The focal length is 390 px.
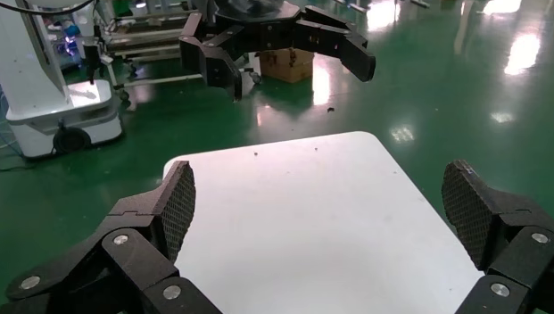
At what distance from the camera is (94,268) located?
0.100m

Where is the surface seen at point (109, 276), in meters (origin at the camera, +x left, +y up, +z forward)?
(0.042, -0.030, 0.098)

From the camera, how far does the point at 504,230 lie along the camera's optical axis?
105 millimetres

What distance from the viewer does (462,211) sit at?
130mm

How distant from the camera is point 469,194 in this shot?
124 millimetres

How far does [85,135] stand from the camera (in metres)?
2.085

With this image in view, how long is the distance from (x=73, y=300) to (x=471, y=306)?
0.290 feet

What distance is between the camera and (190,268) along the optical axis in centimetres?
61.4

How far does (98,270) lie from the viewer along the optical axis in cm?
10.0

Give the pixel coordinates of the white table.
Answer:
(303, 228)

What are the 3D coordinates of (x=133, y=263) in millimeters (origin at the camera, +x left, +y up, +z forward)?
(34, -25, 93)

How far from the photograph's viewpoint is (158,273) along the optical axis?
0.089 metres

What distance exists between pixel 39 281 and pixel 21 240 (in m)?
1.783
